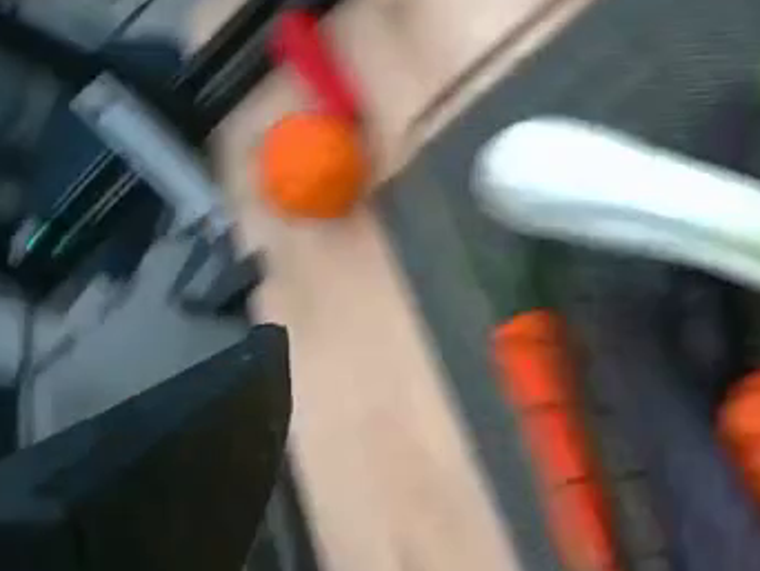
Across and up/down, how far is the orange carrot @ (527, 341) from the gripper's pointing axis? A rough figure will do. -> Move 0.01m to the right and 0.12m down.
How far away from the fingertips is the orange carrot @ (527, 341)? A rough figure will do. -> The orange carrot @ (527, 341) is 0.26m away.
